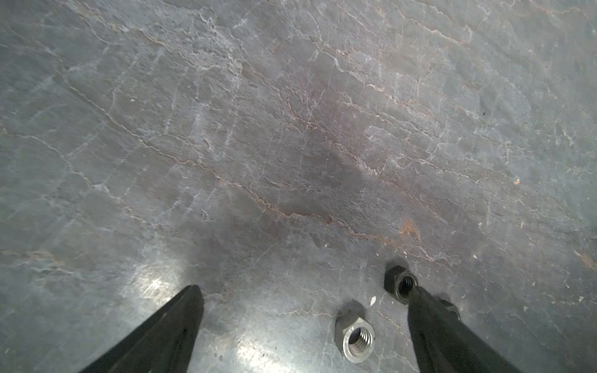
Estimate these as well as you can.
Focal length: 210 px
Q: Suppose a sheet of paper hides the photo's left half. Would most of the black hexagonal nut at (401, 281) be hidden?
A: no
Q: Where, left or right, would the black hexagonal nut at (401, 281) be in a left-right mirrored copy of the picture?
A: left
